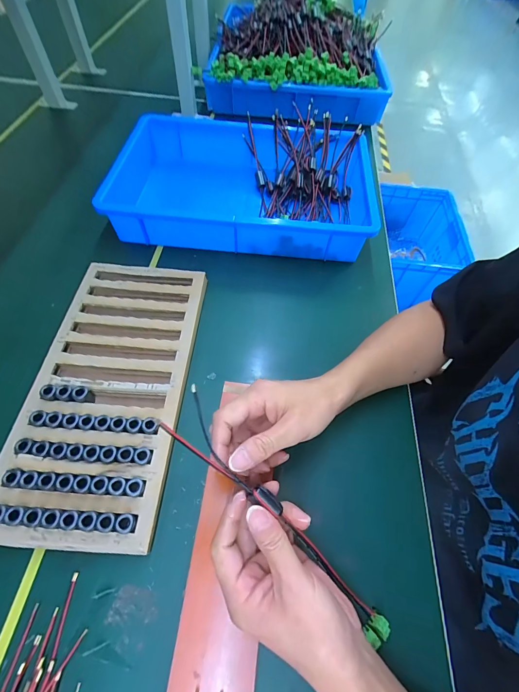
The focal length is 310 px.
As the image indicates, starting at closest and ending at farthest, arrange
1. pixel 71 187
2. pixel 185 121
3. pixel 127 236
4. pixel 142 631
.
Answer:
pixel 142 631
pixel 127 236
pixel 185 121
pixel 71 187

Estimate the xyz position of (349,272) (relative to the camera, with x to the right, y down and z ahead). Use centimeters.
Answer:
(14.8, -12.1, 51.4)

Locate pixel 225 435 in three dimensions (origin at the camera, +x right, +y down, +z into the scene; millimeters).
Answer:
(-30, 79, 279)

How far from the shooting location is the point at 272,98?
0.65m

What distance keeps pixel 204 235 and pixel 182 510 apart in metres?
0.38

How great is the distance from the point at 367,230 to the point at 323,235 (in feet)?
0.20

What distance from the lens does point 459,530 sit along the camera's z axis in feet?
0.95

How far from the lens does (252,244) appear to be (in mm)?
495

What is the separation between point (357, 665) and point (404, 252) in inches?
45.94

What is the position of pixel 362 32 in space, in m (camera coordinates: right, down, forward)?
(0.245, -0.746, 0.745)

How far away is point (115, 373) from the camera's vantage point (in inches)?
15.71

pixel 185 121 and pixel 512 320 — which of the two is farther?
pixel 185 121

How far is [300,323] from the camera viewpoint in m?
0.47

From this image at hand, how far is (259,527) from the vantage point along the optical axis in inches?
9.86

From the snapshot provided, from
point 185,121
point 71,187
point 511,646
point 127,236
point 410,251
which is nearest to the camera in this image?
point 511,646

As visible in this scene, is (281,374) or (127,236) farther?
(127,236)

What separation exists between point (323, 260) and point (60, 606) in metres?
0.53

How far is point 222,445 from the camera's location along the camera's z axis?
27.6cm

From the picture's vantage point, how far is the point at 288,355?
0.43 meters

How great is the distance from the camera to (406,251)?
3.718 feet

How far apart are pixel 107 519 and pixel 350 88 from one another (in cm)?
83.8

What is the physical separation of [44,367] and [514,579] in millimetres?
494

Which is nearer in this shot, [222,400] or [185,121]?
[222,400]
